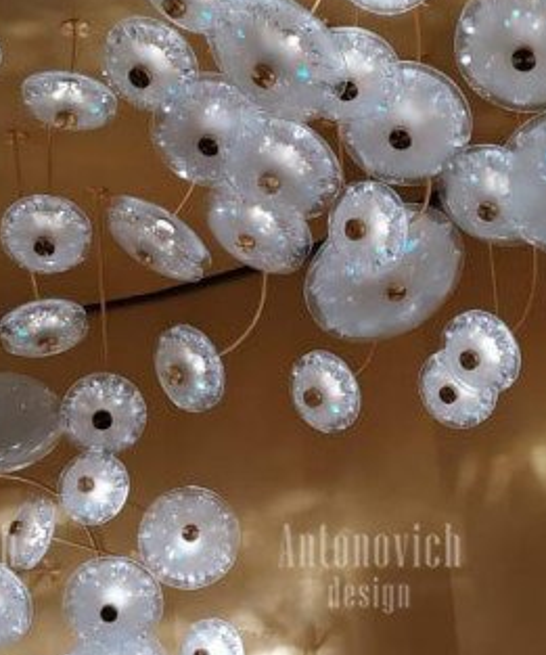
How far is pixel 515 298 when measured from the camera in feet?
18.2

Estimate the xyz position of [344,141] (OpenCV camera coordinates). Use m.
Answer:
(0.18, -0.47, 3.66)

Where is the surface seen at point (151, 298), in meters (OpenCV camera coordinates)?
(-0.56, -0.14, 6.77)

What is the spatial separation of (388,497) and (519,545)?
0.68 m

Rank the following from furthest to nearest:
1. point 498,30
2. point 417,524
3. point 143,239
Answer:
point 417,524 → point 143,239 → point 498,30

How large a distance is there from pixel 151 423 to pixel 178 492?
178cm

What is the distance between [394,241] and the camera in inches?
137

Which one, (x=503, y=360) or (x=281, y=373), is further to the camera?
(x=281, y=373)

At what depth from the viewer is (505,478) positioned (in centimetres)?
541

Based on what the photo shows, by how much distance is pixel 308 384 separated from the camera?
438cm

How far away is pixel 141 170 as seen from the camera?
18.7ft

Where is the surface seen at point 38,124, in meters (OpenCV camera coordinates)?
(-0.85, -0.74, 5.32)

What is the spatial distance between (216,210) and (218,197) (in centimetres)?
4

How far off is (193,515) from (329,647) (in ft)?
4.39

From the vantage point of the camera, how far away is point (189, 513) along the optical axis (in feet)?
15.6

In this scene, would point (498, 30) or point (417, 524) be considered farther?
point (417, 524)

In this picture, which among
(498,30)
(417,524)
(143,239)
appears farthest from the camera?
(417,524)

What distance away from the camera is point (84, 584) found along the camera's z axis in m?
4.58

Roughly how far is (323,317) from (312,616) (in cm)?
258

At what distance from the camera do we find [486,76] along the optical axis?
3197 millimetres

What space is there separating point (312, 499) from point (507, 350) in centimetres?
195

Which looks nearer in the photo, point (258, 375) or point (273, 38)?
point (273, 38)

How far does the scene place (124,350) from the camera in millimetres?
6748
